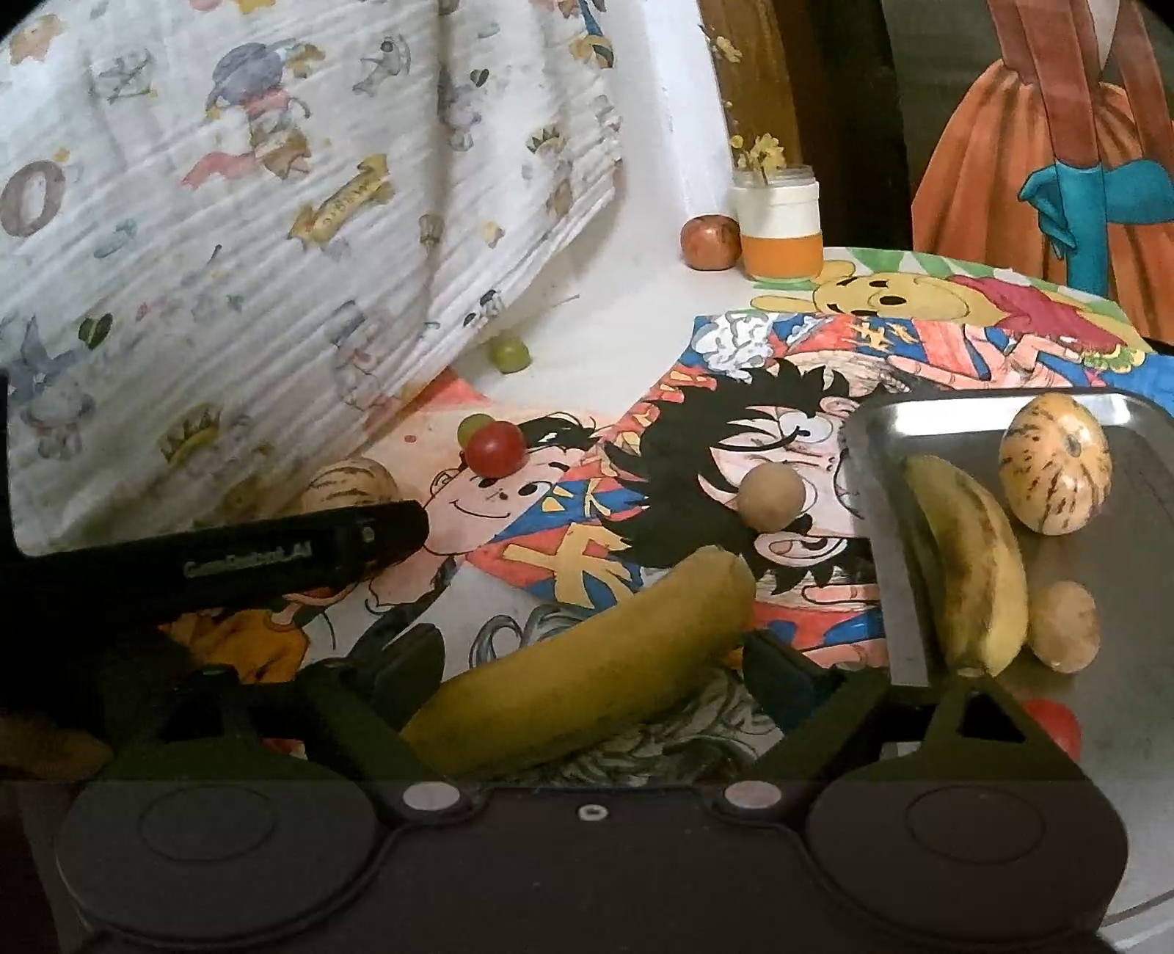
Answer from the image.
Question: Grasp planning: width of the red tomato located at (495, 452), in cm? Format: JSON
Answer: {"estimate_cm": 3.3}

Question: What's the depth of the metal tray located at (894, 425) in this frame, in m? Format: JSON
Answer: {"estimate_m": 0.238}

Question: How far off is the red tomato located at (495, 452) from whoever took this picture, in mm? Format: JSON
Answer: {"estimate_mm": 275}

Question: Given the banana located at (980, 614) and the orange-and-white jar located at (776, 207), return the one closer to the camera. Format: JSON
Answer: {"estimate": "banana"}

